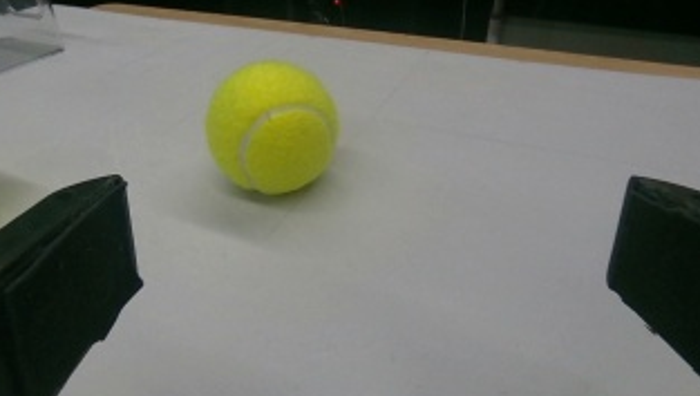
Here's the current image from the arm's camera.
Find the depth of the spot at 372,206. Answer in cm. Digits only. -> 25.0
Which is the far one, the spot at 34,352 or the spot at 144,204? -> spot at 144,204
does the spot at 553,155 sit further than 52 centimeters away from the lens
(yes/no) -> No
